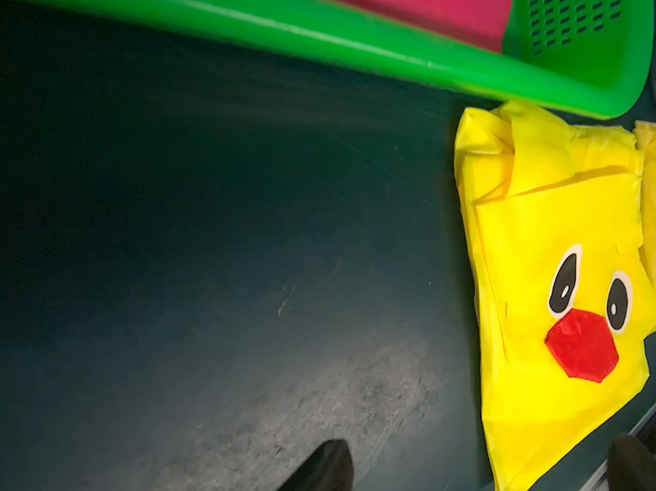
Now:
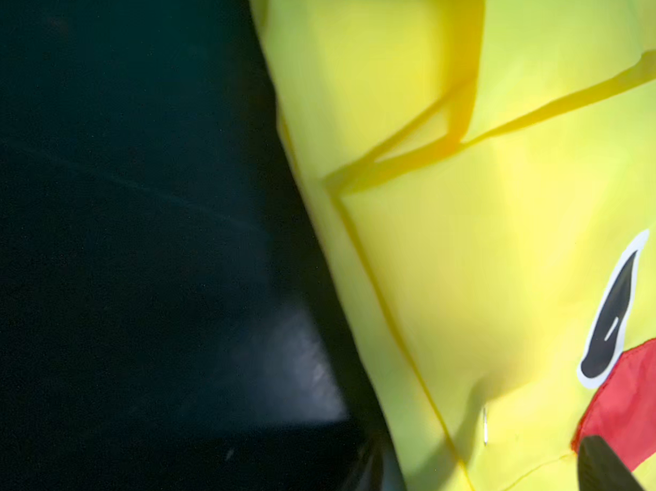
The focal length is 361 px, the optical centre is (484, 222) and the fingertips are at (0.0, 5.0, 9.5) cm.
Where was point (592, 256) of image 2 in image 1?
[551, 247]
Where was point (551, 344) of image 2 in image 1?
[531, 282]
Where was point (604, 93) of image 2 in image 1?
[556, 186]
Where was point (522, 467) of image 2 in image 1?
[521, 337]
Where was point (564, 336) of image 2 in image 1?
[538, 281]
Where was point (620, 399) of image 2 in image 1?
[571, 333]
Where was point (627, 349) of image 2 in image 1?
[575, 308]
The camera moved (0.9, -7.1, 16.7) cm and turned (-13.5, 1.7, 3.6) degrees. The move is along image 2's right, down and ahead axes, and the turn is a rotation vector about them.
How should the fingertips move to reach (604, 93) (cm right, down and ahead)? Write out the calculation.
Same point in image 1: (556, 186)
Lens distortion: small
Corrected for the turn = (556, 186) rotated by (13.5, -1.7, -3.6) degrees = (543, 92)
Shift in x = 543 - 604 = -61 px
Pixels from centre = 543 - 484 = 59 px
Depth = (focal length * move right - pixels from centre * move ahead) / shift = (361 * 0.9 - 59 * 16.7) / (-61) = (324.9 - 985.3) / (-61) = -660.4 / (-61) = 10.8 cm
Right of the camera: about 3.6 cm
Down from the camera: about -3.6 cm
From the fingertips = (right, down, depth) - fingertips = (3.6, -3.6, 10.8) - (0.0, 5.0, 9.5) = (3.6, -8.6, 1.3) cm
Between the fingers? no
